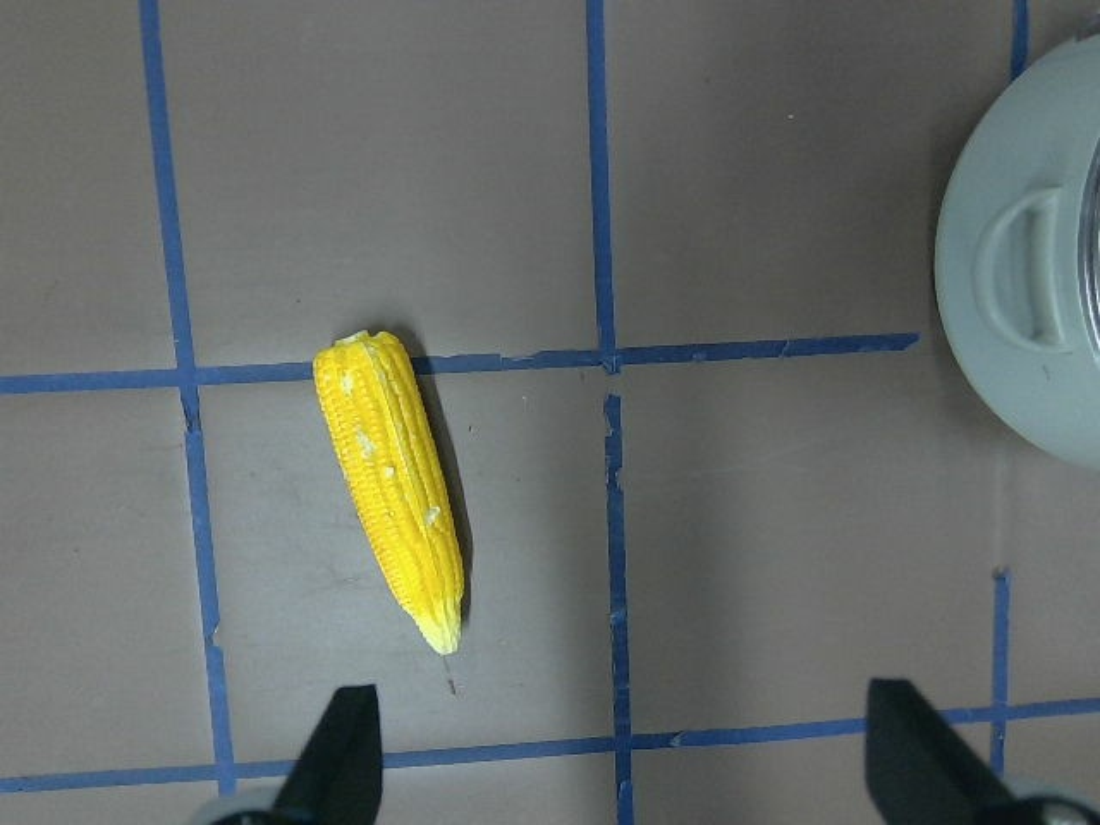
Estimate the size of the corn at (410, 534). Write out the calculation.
True size ≈ 19.0 cm
Edges: (350, 335), (446, 654)
Size in the image = √((446 − 350)² + (654 − 335)²) = 333 px
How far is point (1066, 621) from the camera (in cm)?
49.8
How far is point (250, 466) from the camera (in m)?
0.46
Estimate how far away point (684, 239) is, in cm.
45.6
